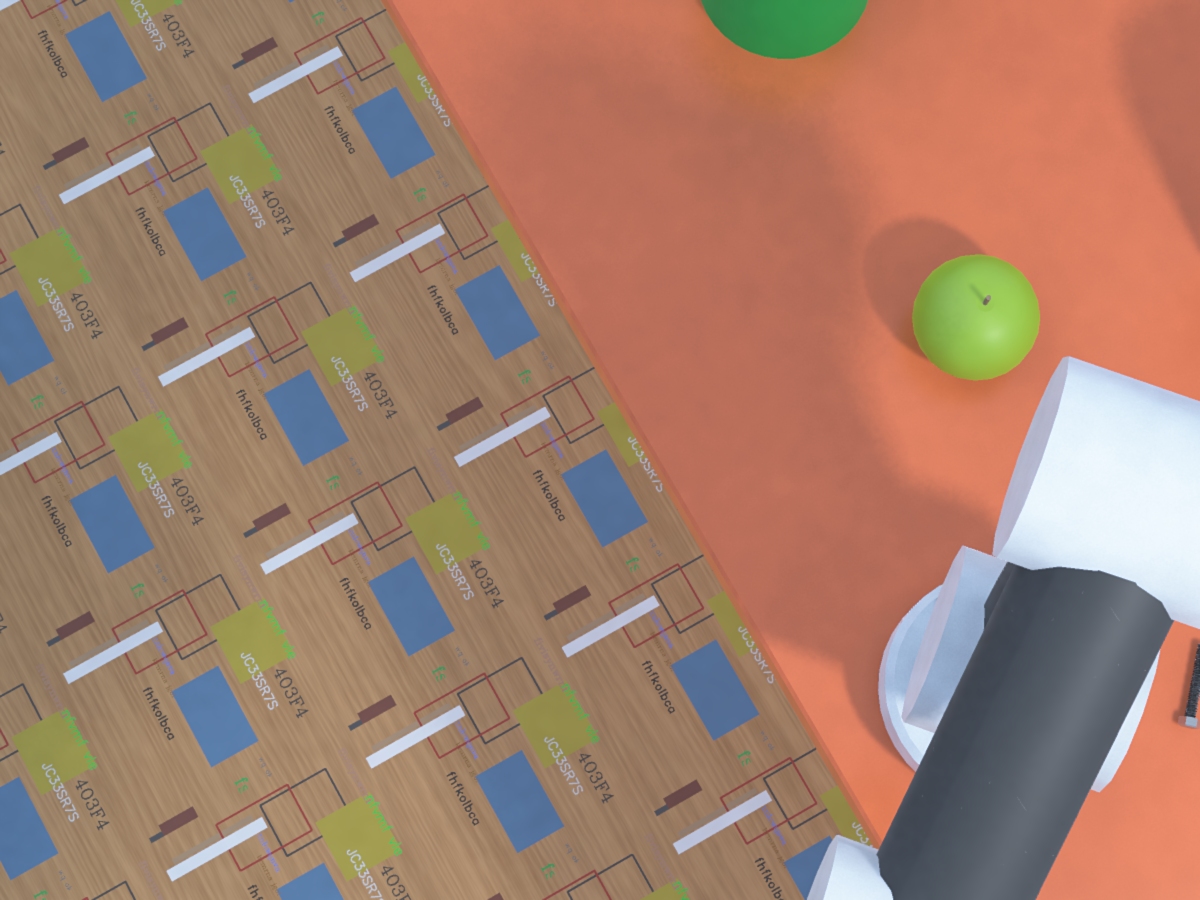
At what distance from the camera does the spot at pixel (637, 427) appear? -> About 117.4 centimetres
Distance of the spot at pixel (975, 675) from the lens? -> About 90.9 centimetres
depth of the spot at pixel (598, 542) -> About 179.2 centimetres
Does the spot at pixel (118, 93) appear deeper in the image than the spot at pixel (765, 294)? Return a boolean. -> True
